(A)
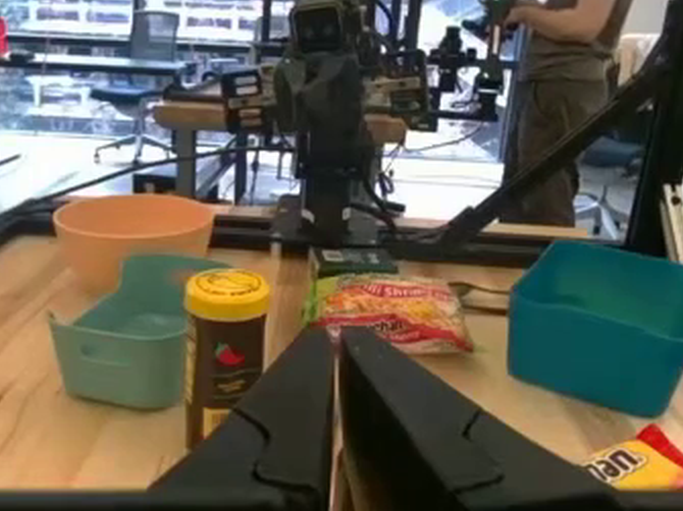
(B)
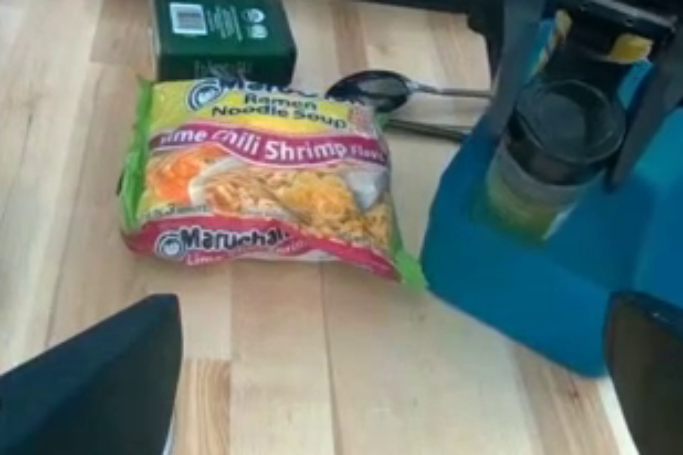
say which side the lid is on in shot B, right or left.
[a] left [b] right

b

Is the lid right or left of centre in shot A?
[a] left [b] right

a

